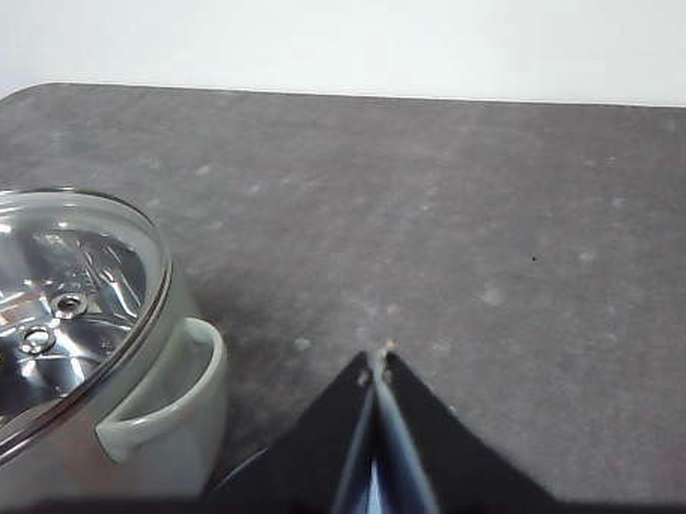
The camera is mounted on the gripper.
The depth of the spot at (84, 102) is 942 millimeters.
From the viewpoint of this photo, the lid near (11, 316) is 457 millimeters away.
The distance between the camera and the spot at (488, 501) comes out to 78 millimeters.
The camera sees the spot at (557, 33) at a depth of 703 millimeters.
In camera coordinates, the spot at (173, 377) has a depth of 337 millimeters.
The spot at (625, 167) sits 616 millimeters from the camera.
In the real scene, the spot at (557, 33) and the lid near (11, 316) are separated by 576 millimeters, point to point.
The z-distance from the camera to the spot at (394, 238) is 584 millimeters.
